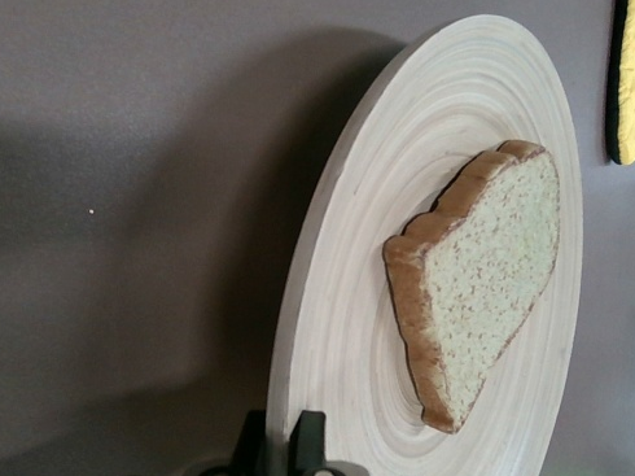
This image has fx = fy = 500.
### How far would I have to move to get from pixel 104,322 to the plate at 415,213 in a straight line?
13 cm

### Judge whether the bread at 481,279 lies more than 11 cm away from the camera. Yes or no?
yes

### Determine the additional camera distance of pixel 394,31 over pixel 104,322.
10 cm

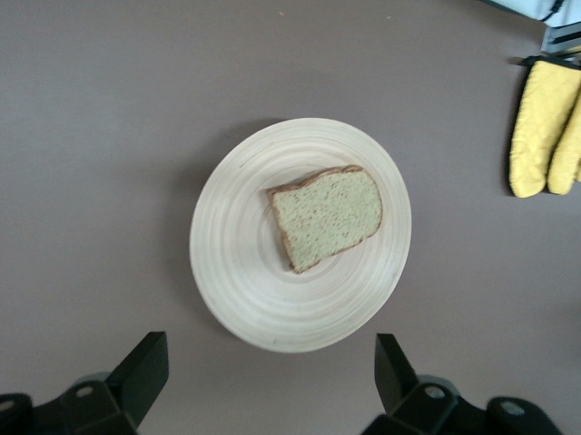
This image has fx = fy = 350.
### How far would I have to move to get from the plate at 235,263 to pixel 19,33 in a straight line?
31 cm

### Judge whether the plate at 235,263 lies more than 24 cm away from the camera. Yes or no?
yes

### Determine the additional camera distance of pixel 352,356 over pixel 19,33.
23 cm

